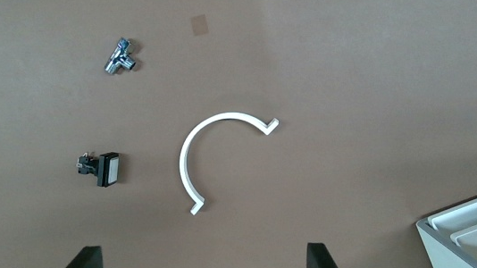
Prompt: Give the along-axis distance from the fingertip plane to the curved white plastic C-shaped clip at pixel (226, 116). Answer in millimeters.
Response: 382

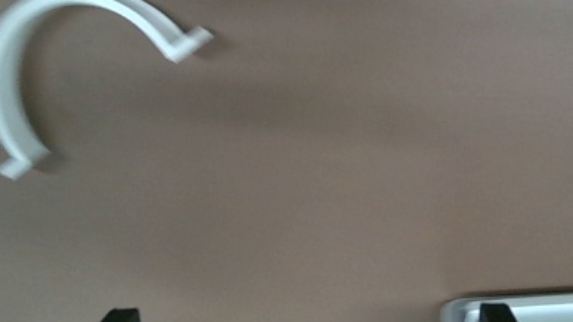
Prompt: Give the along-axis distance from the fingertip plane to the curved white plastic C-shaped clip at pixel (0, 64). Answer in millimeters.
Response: 257

